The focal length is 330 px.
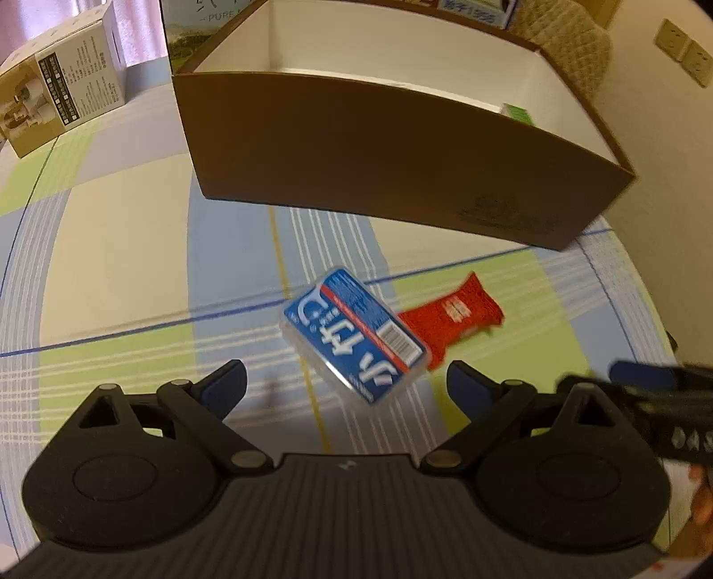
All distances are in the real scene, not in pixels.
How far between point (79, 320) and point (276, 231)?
17.8 centimetres

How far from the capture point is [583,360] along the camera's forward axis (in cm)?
22.8

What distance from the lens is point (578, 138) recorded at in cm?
24.6

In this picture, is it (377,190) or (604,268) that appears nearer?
(377,190)

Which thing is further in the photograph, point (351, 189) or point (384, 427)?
point (351, 189)

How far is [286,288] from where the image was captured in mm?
230

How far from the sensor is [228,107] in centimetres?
17.5

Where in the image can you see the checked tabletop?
(112,267)

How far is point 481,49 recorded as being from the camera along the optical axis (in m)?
0.31

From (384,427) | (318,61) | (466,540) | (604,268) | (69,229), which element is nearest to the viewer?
(466,540)

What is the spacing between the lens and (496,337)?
230 mm

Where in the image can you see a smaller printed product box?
(58, 84)

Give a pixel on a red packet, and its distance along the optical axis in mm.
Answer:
(452,318), 207 mm

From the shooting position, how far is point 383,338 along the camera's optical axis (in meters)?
0.19

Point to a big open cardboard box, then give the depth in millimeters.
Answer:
(379, 165), 214 millimeters

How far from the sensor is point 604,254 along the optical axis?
290mm

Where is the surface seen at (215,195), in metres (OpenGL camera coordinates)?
(-0.109, 0.073, -0.252)

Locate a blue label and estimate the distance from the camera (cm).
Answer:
(354,334), 18.8 cm

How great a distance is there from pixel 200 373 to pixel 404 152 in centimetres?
19.5

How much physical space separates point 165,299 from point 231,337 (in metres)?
0.06

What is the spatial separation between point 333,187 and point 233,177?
7.7cm

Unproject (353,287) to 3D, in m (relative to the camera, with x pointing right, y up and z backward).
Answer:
(0.003, -0.002, -0.204)
